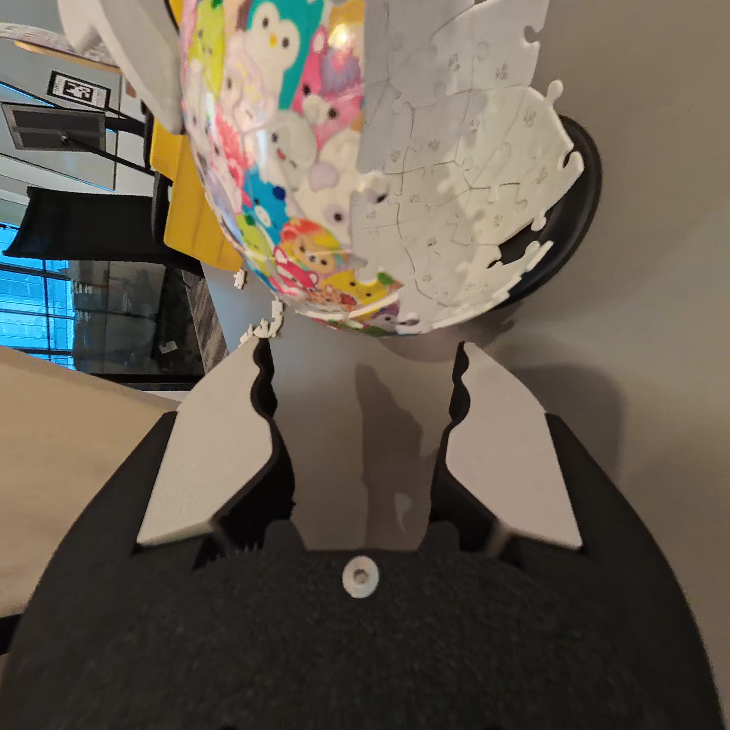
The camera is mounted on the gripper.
Q: Please tell me the depth of the surface at column 505, row 10 as seen from the camera.
A: 82 mm
Q: Looking at this photo, what's the depth of the surface at column 629, row 506?
A: 64 mm
Q: Tell me the distance from the viewpoint to the surface at column 630, row 689.
A: 39 mm
Q: depth from camera for the surface at column 120, row 406
A: 298 mm
Q: Guess how far the surface at column 236, row 305 is from the lens.
A: 433 mm
Q: Guess how far the surface at column 16, row 249 is from the lens.
A: 871 mm
Q: Given 40 mm, is the surface at column 485, row 35 nearer the camera than that? (Y/N)
A: N
